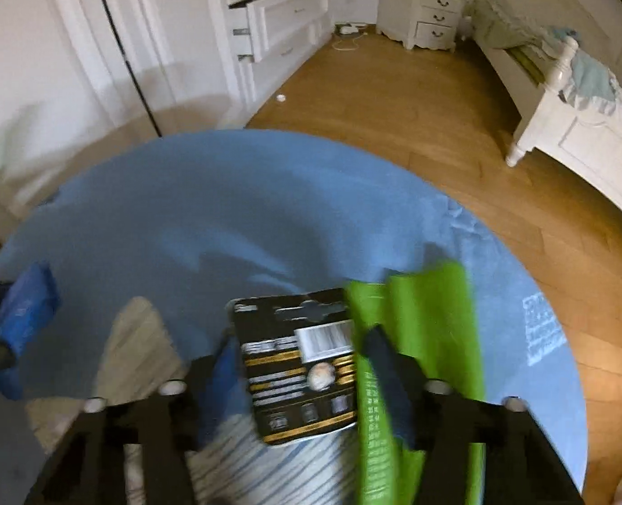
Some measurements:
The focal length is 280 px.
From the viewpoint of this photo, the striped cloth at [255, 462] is 9.9 centimetres away.
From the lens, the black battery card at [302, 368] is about 10.9 centimetres away.
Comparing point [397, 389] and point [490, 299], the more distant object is point [490, 299].
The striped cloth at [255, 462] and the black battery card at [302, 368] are 5.4 centimetres apart.
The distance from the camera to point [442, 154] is 99.7 centimetres.
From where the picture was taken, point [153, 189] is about 16.5 centimetres away.
